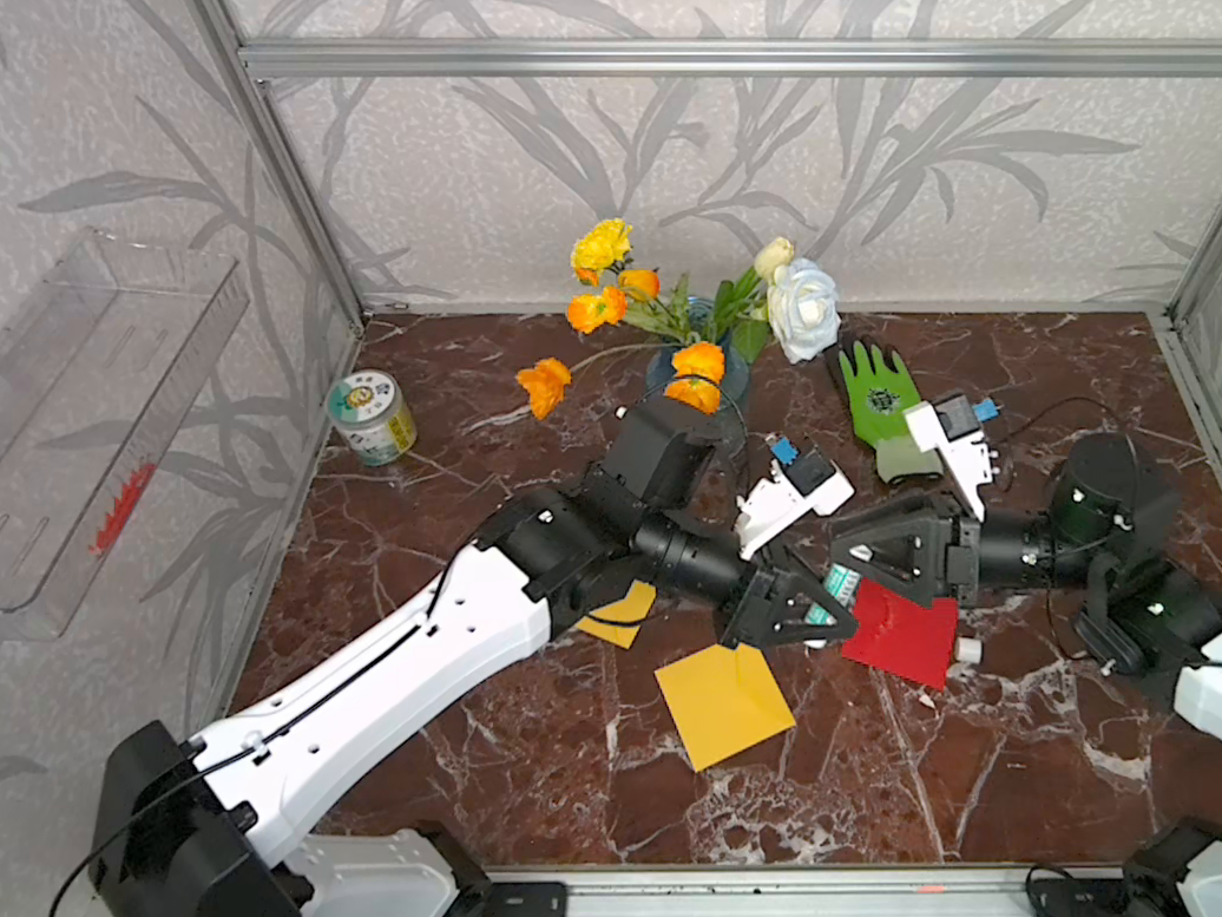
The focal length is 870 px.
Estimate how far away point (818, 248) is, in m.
1.20
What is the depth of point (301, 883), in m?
0.47
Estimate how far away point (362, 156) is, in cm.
107.5
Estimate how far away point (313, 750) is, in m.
0.43
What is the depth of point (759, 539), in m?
0.60
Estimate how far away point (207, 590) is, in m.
0.94
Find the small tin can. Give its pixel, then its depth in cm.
(368, 406), 101.6 cm
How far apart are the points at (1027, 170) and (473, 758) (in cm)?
93.3
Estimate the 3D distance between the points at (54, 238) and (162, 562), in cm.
33.1
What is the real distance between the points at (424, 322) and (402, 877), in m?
0.80
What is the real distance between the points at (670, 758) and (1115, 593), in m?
0.47
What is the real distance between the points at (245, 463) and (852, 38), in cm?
85.3
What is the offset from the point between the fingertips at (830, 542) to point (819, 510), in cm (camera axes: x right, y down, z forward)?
-1.3, -2.9, -3.7
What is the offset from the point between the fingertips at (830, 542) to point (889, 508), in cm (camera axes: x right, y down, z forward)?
4.8, -2.3, 1.9
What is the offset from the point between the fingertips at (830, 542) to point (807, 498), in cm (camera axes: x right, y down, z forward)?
-2.1, -3.8, -4.3
